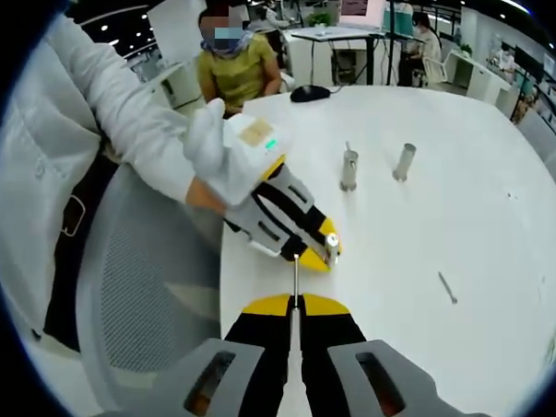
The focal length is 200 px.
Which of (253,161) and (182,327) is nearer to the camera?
(253,161)

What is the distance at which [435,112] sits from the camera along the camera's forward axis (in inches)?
14.29

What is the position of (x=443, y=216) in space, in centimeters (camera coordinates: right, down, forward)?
(24.9, 1.3, 21.8)

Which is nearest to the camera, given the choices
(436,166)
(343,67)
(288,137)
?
(288,137)

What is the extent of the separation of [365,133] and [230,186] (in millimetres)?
326

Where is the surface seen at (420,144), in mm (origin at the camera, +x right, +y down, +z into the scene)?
(292, -134, 307)

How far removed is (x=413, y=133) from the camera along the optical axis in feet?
1.076

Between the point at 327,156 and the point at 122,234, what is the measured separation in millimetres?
340

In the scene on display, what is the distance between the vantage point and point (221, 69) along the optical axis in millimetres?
752

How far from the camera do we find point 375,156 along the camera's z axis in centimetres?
30.7

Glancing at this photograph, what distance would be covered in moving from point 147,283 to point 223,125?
0.683 feet

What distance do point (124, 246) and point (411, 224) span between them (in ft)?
1.256

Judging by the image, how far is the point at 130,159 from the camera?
0.205 metres

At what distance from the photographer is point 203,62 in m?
0.719

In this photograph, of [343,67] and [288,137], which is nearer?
[288,137]

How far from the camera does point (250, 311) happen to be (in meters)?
0.082

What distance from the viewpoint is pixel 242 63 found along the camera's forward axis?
754 mm

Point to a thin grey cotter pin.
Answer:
(296, 272)
